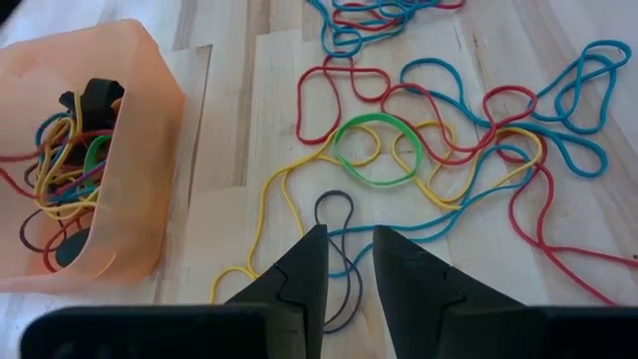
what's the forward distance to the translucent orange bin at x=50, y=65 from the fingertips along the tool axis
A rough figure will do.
7 inches.
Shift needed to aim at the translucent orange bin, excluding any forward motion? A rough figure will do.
Left: 9 inches, up: 2 inches.
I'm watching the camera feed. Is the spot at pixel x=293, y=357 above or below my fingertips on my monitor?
Below.
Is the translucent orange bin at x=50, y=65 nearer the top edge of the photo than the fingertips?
Yes.
